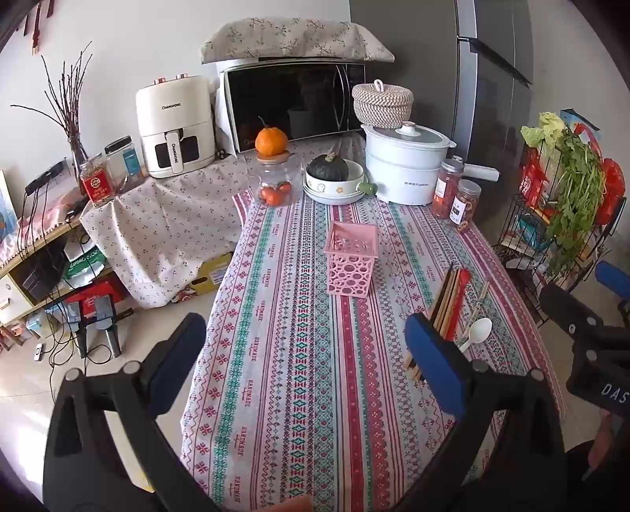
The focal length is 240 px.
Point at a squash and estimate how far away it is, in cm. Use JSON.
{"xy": [329, 167], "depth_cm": 56.4}
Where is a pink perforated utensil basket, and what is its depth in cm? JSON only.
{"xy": [351, 272], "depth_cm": 35.9}
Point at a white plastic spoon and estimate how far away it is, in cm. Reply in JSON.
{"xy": [480, 329], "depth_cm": 29.8}
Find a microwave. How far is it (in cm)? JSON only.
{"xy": [300, 97], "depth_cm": 61.3}
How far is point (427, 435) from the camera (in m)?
0.202
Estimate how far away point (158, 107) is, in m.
0.488
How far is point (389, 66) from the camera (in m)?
0.702
